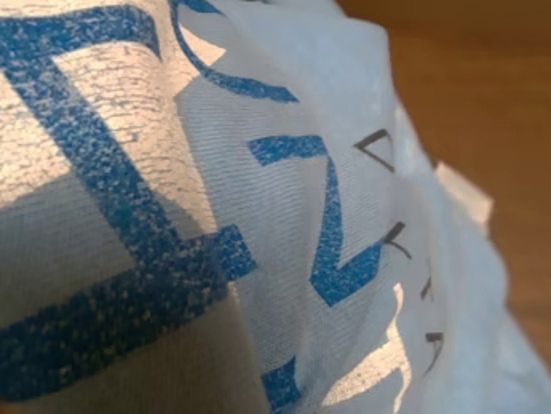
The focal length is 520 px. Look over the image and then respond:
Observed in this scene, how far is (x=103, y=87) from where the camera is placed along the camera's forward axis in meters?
0.07

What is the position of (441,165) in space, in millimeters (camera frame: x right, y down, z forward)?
(87, -22, 279)

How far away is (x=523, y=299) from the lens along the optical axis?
25.2cm

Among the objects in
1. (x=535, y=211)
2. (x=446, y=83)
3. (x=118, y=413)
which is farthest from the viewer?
(x=446, y=83)

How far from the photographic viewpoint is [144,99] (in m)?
0.07

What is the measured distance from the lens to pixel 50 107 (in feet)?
0.20

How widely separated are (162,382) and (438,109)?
0.878ft

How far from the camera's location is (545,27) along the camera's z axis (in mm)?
303

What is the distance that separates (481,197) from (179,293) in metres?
0.24

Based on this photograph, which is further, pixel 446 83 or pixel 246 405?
pixel 446 83

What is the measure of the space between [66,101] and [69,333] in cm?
2.8

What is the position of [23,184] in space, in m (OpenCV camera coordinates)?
(-0.028, -0.002, 0.057)

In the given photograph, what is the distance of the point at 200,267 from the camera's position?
63mm

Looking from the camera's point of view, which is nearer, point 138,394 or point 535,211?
point 138,394

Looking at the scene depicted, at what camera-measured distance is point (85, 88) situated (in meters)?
0.06

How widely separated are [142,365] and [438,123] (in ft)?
0.86

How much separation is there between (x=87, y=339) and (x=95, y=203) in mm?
16

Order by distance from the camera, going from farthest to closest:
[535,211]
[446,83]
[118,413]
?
[446,83] → [535,211] → [118,413]

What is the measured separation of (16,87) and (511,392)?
230 millimetres

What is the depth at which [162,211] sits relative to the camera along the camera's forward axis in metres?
0.06

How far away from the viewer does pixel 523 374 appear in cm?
23.0

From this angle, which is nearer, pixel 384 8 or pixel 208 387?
pixel 208 387

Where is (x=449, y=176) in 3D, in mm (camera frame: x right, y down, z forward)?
(90, -16, 275)
